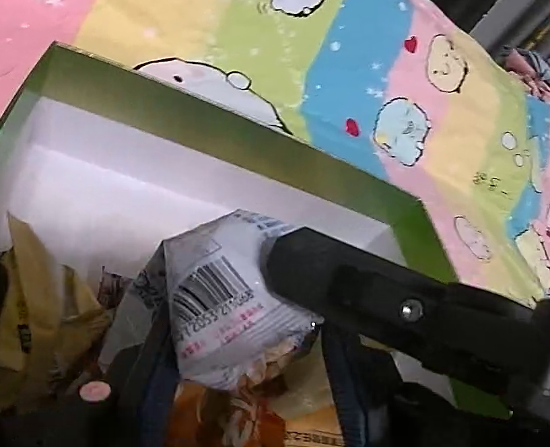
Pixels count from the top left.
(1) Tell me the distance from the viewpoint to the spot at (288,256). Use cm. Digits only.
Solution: 9.8
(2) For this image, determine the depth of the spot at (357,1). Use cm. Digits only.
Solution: 44.6
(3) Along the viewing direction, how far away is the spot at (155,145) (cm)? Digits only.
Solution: 22.6
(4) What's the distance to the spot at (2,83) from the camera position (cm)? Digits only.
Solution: 21.6
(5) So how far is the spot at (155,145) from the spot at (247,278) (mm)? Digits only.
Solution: 148
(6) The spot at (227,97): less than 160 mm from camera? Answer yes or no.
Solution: no
